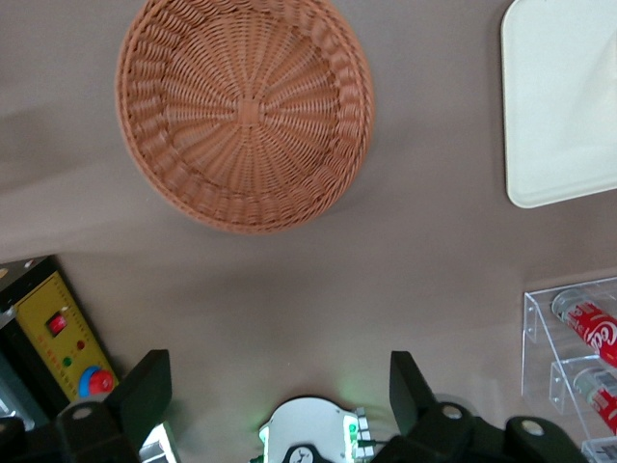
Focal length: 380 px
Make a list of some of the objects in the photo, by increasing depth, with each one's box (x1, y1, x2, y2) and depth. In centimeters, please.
- white plastic tray: [502, 0, 617, 207], 44.8 cm
- brown wicker basket: [117, 0, 374, 233], 46.2 cm
- yellow black control box: [0, 257, 118, 416], 50.9 cm
- red Coca-Cola bottle: [551, 289, 617, 368], 55.7 cm

